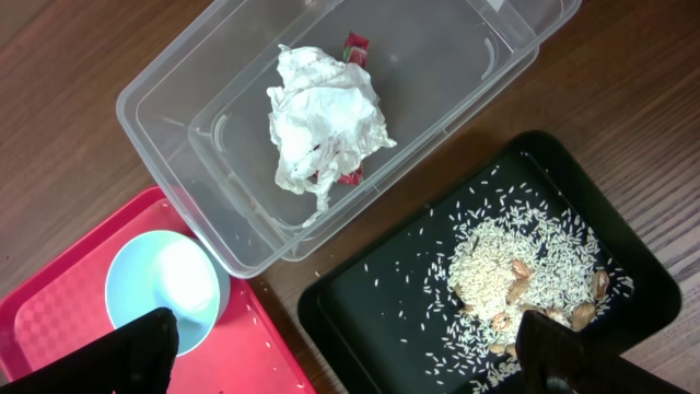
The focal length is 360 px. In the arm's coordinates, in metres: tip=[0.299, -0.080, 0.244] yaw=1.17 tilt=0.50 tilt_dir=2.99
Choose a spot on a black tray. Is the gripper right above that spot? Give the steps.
Black tray: pixel (356, 328)
Going straight down, the gripper lands at: (382, 245)
Offset right in the image ~ -0.027 m
Offset up in the image ~ -0.082 m
Image right, in the arm's axes = (cos(yaw), sin(yaw)) = (cos(1.17), sin(1.17)) = (0.390, 0.921)
Image up, in the arm's axes = (-sin(yaw), cos(yaw)) = (-0.921, 0.390)
Move = offset right * image right + offset up * image up = -0.027 * (0.390, 0.921) + (-0.082) * (-0.921, 0.390) = (0.065, -0.057) m
Target = tip + move = (0.299, -0.080) + (0.065, -0.057) = (0.364, -0.137) m
Length of the move = sqrt(0.065**2 + (-0.057)**2) = 0.086 m
Lined up (within 0.02 m)? 0.086 >= 0.02, so no
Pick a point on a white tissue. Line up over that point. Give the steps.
White tissue: pixel (326, 116)
Going straight down, the gripper lands at: (382, 245)
Offset right in the image ~ -0.047 m
Offset up in the image ~ 0.116 m
Image right, in the arm's axes = (cos(yaw), sin(yaw)) = (cos(1.17), sin(1.17)) = (0.390, 0.921)
Image up, in the arm's axes = (-sin(yaw), cos(yaw)) = (-0.921, 0.390)
Move = offset right * image right + offset up * image up = -0.047 * (0.390, 0.921) + 0.116 * (-0.921, 0.390) = (-0.125, 0.002) m
Target = tip + move = (0.299, -0.080) + (-0.125, 0.002) = (0.174, -0.078) m
Length of the move = sqrt((-0.125)**2 + 0.002**2) = 0.125 m
Already lined up (within 0.02 m)? 0.125 >= 0.02, so no
